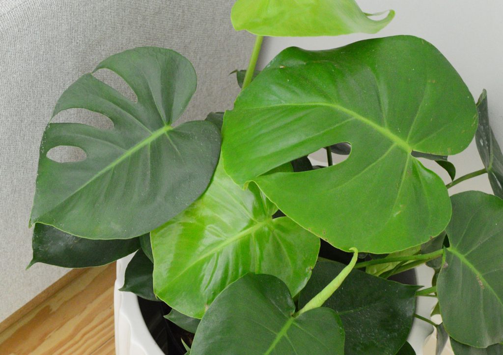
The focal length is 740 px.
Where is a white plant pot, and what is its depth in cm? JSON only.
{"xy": [146, 343], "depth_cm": 65.8}
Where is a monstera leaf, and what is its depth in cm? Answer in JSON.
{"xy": [377, 134], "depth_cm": 60.4}
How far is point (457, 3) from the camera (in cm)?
78.6
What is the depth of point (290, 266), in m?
0.629
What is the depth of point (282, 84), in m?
0.609
